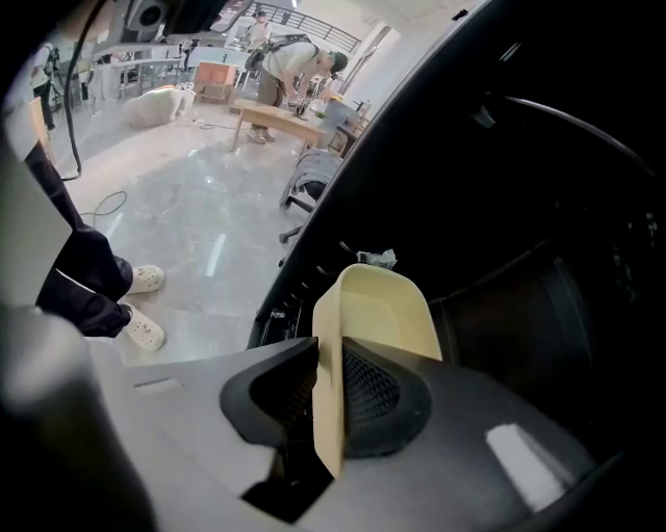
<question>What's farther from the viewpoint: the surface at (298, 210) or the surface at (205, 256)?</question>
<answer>The surface at (298, 210)</answer>
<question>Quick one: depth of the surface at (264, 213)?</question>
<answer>~99.3 centimetres</answer>
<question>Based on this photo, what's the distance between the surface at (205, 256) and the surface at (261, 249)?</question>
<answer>~30.3 centimetres</answer>
